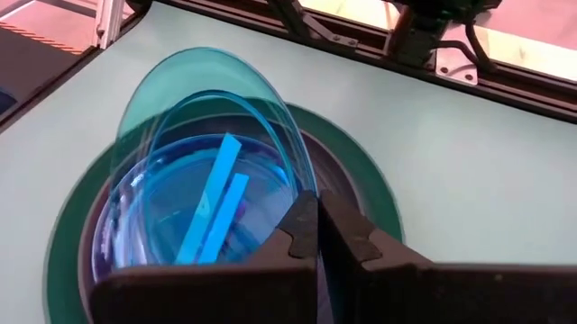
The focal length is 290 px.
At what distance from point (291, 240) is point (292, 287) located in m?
0.034

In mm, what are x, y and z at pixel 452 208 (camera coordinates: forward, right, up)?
(279, 162, -43)

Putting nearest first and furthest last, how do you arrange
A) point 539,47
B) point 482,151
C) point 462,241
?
point 462,241, point 482,151, point 539,47

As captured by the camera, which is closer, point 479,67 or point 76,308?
point 76,308

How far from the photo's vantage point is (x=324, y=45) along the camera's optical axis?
1.309 feet

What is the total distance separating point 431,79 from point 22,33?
555 mm

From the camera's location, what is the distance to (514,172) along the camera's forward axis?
1.001ft

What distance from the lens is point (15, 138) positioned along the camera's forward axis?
30.3 cm

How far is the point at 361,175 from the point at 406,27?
0.205 metres

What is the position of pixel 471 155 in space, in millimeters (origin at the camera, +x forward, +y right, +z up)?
(316, 204, 8)

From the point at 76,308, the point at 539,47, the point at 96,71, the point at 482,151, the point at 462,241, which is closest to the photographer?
the point at 76,308

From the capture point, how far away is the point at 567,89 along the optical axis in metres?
0.365

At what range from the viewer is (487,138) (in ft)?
1.086

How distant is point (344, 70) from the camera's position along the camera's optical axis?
1.262ft

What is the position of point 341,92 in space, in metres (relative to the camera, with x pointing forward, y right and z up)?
(0.361, 0.072, 0.087)

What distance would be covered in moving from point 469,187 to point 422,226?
73 mm

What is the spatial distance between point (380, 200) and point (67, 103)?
1.154ft

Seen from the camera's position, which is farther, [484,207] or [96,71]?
[96,71]

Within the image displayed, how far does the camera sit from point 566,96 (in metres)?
0.361

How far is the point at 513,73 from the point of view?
0.371m

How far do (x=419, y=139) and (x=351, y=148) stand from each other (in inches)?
4.16

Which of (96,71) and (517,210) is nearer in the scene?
(517,210)

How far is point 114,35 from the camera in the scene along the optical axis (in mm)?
389
